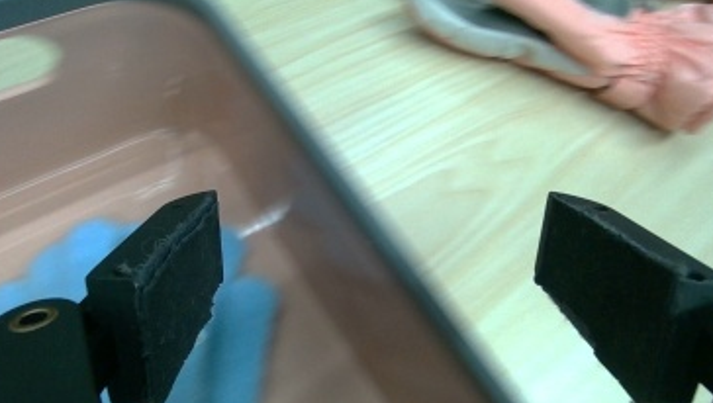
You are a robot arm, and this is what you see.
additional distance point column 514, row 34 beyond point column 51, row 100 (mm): 96
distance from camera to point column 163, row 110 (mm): 203
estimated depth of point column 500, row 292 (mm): 219
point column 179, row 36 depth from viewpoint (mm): 162
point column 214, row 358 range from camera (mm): 182
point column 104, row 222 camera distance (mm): 196
